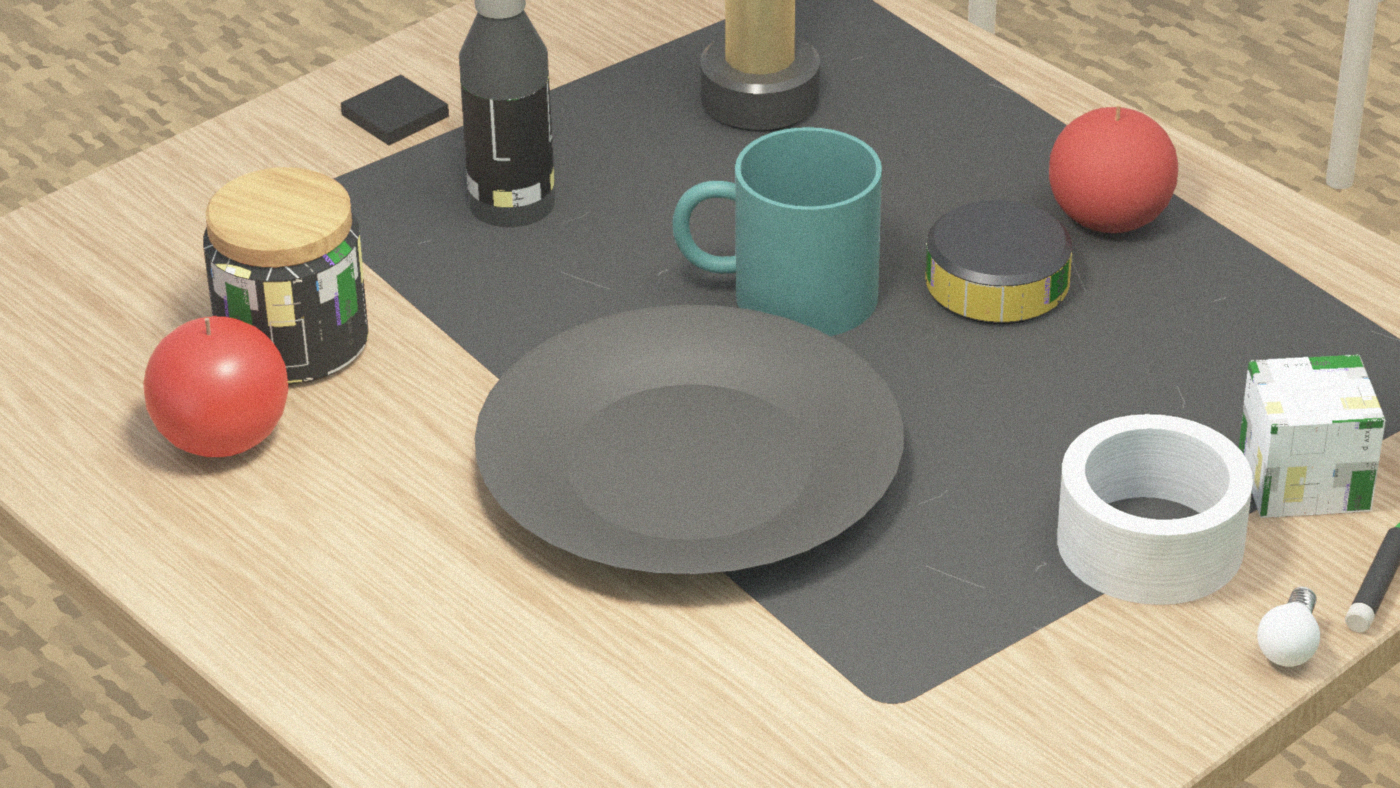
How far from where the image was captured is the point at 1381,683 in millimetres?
2693

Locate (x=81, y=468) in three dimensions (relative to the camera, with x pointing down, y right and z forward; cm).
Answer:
(4.1, -34.2, 176.4)

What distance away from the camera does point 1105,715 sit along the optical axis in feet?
5.247

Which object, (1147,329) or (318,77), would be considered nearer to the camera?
(1147,329)

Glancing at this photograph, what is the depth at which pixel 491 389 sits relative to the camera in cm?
177.6

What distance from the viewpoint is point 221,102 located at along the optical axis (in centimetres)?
342.8

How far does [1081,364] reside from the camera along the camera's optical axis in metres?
1.826

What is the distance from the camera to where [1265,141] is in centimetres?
334.4

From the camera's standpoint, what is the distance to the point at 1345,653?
163.3 cm

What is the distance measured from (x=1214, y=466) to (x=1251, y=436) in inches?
1.75

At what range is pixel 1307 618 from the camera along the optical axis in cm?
161.1

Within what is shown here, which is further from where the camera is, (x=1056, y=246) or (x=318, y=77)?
(x=318, y=77)

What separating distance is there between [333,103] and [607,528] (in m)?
0.471

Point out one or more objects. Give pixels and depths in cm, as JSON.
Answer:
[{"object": "can", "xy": [998, 261], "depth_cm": 184.7}]

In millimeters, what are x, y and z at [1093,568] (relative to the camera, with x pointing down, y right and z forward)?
(91, 206, 1667)

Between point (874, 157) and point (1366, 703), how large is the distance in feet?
3.400

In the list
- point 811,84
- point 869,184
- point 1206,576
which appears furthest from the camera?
point 811,84

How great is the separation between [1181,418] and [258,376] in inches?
19.66
